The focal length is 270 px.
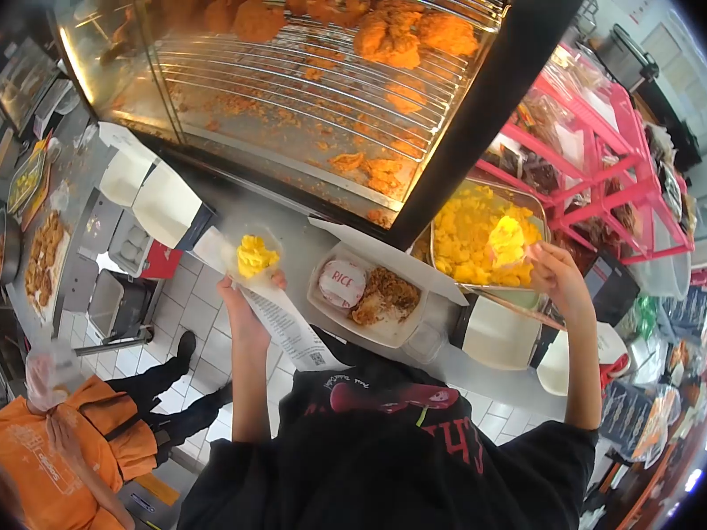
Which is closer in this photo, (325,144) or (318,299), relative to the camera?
(325,144)

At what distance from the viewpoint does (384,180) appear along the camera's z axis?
1.282 ft

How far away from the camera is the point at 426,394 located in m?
0.321

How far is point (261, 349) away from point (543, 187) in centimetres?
65.8

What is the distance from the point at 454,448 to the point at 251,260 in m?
0.317

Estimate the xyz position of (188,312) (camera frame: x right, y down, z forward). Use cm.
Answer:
(-90.9, 26.9, 129.4)

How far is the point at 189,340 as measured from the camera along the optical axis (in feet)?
4.289

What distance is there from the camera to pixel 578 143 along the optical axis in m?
0.413

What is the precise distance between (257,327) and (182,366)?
1320 millimetres

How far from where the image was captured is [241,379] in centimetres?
32.2

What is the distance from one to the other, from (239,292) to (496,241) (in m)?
0.335

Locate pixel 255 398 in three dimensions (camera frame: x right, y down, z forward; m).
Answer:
(-0.135, 0.188, 0.329)

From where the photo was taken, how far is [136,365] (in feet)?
4.162

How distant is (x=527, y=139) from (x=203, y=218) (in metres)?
0.638

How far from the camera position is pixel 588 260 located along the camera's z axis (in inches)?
21.24

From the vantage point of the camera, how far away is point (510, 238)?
11.77 inches

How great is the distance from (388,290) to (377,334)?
0.084m

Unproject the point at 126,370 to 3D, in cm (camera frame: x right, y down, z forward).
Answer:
(-152.9, 73.2, 126.0)

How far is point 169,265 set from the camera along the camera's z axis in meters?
1.099
